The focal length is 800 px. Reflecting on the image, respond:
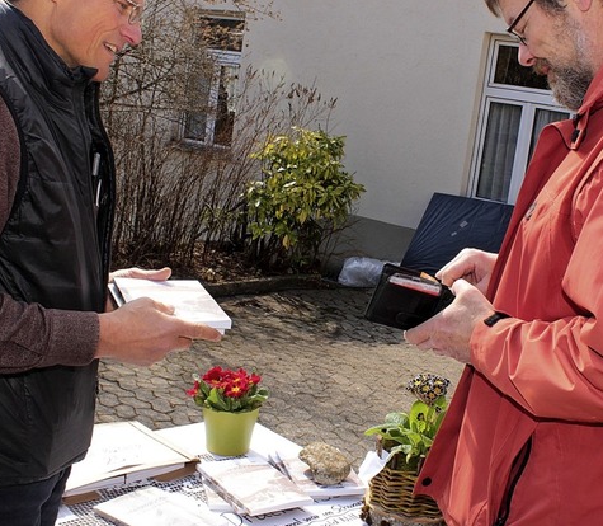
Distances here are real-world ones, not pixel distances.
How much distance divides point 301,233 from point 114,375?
407 cm

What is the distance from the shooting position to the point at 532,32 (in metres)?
1.78

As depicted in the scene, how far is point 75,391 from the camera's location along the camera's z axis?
6.23 feet

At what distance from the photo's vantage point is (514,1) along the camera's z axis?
177cm

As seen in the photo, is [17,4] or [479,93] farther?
[479,93]

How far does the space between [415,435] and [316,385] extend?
3.81 metres

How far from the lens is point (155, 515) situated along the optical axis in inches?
84.8

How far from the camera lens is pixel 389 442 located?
244cm

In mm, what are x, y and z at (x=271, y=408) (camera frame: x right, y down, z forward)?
(-207, 990, 5504)

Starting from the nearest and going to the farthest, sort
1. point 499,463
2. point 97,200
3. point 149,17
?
point 499,463
point 97,200
point 149,17

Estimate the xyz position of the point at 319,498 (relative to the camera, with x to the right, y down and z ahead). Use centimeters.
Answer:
(5, 70, 241)

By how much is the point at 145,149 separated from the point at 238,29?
128 inches

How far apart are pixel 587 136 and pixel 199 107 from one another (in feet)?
24.0

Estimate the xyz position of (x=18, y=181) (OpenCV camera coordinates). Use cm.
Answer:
(-58, -17, 165)

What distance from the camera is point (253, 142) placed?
926cm

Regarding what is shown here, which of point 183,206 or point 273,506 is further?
point 183,206

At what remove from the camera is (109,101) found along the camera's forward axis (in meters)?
7.70

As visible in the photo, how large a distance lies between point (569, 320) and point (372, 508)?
3.23 feet

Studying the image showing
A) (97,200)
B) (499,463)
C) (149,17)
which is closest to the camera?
(499,463)

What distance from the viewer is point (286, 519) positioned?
90.0 inches

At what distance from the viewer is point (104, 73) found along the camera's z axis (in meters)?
2.03

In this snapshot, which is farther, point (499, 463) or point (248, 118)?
point (248, 118)

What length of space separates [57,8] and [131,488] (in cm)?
133
